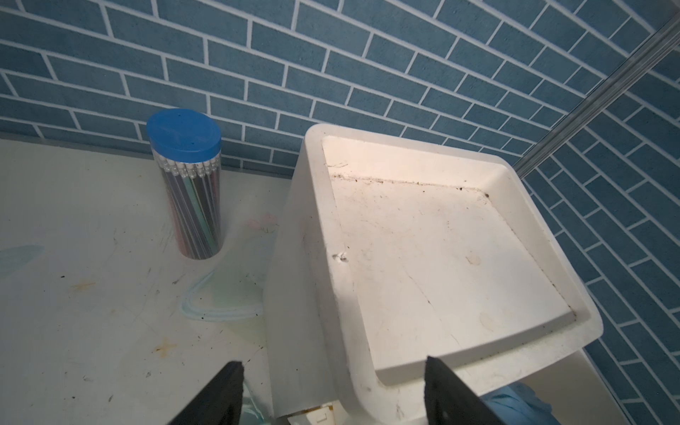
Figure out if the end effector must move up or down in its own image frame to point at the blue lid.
up
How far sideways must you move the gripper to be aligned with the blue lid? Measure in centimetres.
left by 15.1
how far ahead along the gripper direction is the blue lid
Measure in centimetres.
19.6
